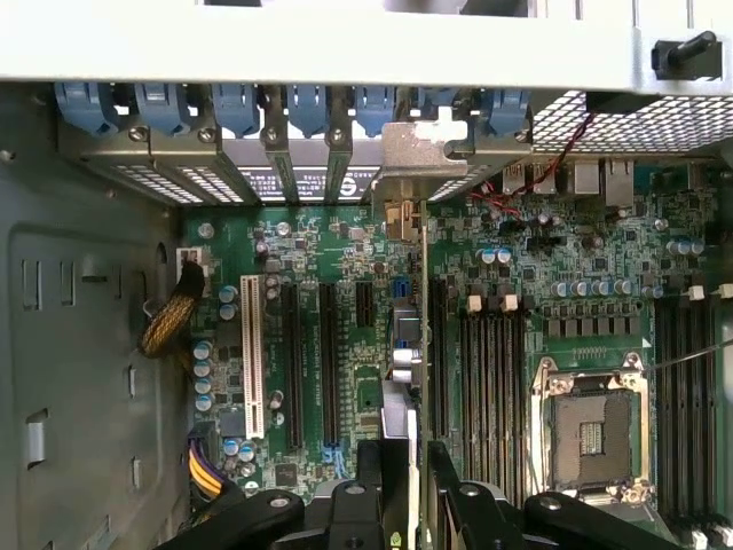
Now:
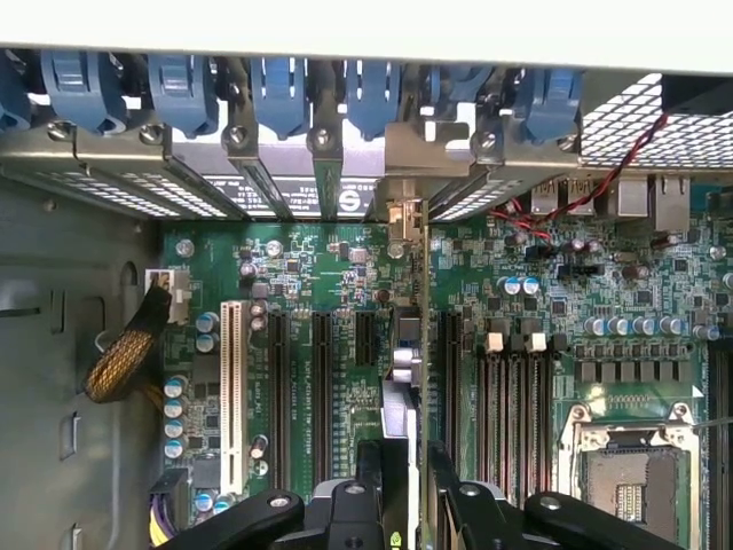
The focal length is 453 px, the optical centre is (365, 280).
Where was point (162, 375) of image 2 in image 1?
[190, 340]
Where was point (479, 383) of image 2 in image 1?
[462, 340]
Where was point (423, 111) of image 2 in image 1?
[412, 113]
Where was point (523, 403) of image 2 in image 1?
[500, 357]
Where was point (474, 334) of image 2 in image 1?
[457, 298]
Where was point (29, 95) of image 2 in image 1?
[116, 107]
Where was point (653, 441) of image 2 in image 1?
[610, 385]
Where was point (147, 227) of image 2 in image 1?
[172, 213]
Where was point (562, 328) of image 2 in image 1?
[532, 291]
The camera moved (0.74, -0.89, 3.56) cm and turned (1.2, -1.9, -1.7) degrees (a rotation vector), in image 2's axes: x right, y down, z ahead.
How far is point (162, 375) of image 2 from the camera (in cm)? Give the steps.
Match in image 1: (190, 340)
Lens distortion: small
Without the rotation = (190, 340) rotated by (-1.2, 1.9, 1.7) degrees = (205, 344)
Shift in x = 205 − 162 = 43 px
Pixels from centre = 205 − 365 = -160 px
Depth = (focal length × move right − pixels from centre × move ahead) ÷ shift = (453 × 0.74 − (-160) × 3.56) ÷ 43 = (335.22 − (-569.6)) ÷ 43 = 904.82 ÷ 43 = 21.0 cm
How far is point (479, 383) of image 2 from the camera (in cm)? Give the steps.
Match in image 1: (462, 340)
Lens distortion: small
Without the rotation = (462, 340) rotated by (-1.2, 1.9, 1.7) degrees = (476, 353)
Shift in y = 353 − 383 = -30 px
Pixels from centre = 353 − 280 = 73 px
Depth = (focal length × move down − pixels from centre × move ahead) ÷ shift = (453 × (-0.89) − 73 × 3.56) ÷ (-30) = (-403.17 − 259.88) ÷ (-30) = -663.05 ÷ (-30) = 22.1 cm
